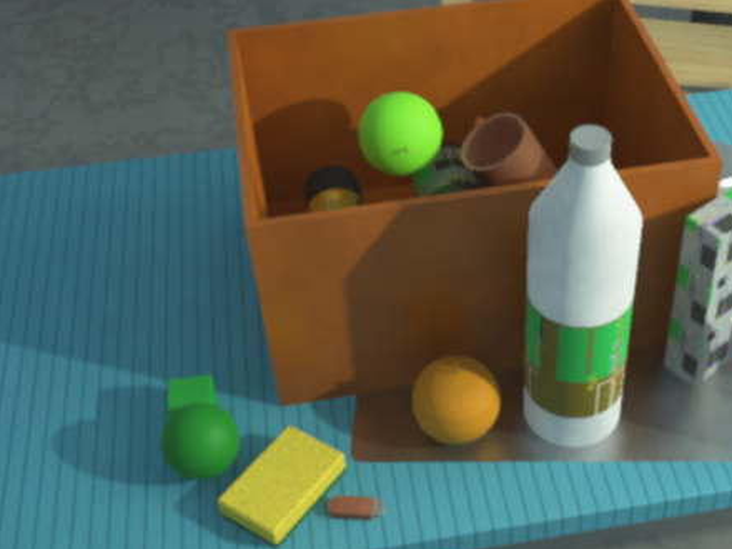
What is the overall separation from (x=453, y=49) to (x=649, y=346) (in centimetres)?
36.5

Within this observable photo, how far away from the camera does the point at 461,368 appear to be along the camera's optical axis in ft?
3.30

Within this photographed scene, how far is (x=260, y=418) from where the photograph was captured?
107.7 centimetres

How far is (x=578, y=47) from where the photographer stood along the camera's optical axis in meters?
1.21

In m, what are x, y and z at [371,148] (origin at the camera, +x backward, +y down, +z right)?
(-1.119, -0.121, 0.006)

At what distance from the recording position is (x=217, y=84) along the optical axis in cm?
282.8

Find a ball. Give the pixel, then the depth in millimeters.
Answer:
[200, 441], 988 millimeters

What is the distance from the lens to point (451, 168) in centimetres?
113.1

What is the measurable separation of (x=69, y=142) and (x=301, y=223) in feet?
6.17

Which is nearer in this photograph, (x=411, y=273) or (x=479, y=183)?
(x=411, y=273)

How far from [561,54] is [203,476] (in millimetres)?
569

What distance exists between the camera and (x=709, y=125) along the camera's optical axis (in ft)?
4.42

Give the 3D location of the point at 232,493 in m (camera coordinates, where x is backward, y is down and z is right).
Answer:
(-0.988, 0.184, -0.112)

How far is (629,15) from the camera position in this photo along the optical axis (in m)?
1.13

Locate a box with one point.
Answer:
(722, 278)

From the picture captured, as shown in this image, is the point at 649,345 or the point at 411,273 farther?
the point at 649,345

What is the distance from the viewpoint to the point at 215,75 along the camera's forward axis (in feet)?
9.37

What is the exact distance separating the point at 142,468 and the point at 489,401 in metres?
0.31

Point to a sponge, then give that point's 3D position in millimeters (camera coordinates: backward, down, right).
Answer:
(281, 486), at (-988, 179, -70)
